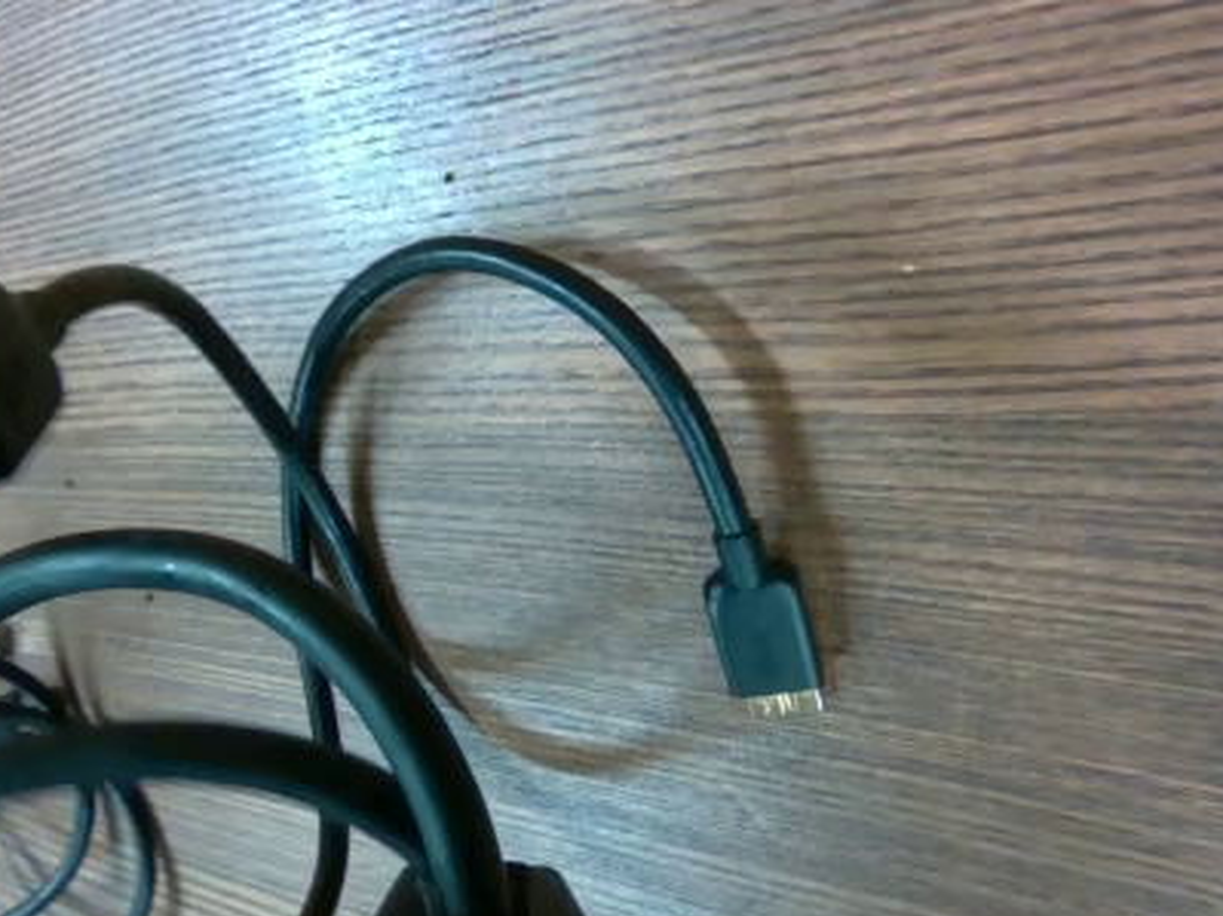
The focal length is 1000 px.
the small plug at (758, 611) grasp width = 1.5 cm.
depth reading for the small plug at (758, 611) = 15.7 cm.
